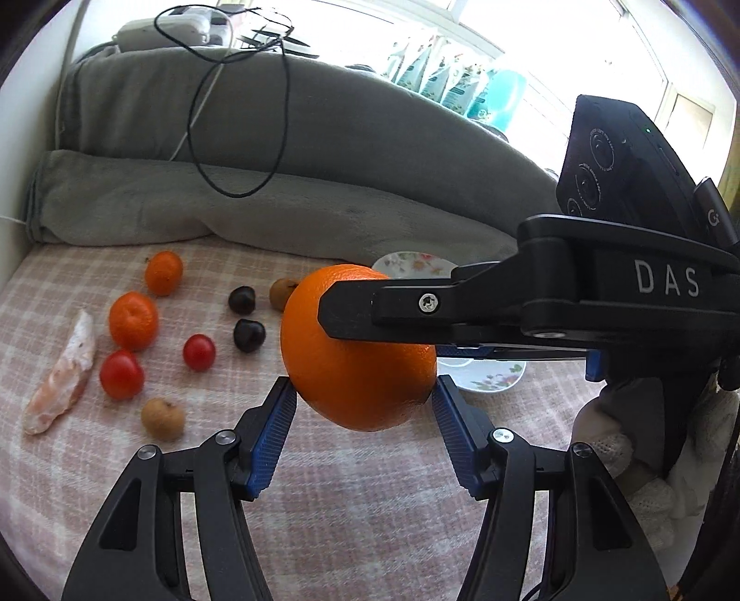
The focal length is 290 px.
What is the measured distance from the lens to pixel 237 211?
24.1cm

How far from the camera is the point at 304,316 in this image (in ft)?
0.336

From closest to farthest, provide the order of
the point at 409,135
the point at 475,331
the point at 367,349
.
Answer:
1. the point at 475,331
2. the point at 367,349
3. the point at 409,135

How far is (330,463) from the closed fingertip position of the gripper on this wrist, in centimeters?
7.1

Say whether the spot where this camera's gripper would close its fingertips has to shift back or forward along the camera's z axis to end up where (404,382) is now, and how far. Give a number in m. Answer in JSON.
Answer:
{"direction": "back", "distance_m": 0.035}

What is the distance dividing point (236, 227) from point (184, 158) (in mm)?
108

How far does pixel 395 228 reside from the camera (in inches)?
12.26

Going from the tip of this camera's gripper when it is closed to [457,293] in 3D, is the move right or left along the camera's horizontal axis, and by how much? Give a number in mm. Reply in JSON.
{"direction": "right", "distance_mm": 22}

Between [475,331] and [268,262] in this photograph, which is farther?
[268,262]

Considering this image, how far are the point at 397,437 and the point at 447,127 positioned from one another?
31.5 cm

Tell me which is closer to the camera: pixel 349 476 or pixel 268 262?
pixel 349 476

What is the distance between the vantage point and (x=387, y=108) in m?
0.244

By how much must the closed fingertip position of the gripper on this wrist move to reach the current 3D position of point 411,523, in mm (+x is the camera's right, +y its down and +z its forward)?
(30, 101, 9)

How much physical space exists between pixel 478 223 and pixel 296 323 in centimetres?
33.6

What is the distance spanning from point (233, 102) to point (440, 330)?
11.32 inches

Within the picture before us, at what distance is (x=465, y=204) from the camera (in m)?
0.344

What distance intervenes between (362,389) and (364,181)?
269 mm

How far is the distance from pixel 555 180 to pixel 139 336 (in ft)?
1.747

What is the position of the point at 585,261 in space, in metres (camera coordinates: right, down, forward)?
(0.038, -0.008, 0.038)

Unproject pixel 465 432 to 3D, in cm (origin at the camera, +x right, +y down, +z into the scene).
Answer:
(3.1, 3.9, 7.8)

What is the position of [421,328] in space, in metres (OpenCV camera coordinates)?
(0.015, 0.005, 0.074)

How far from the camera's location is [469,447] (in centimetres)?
7.2

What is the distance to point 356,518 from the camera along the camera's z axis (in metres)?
0.135

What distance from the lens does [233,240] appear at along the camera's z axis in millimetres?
261

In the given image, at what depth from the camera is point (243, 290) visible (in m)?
0.211

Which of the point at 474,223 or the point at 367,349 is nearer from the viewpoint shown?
the point at 367,349

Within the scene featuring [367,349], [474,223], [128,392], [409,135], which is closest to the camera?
[367,349]
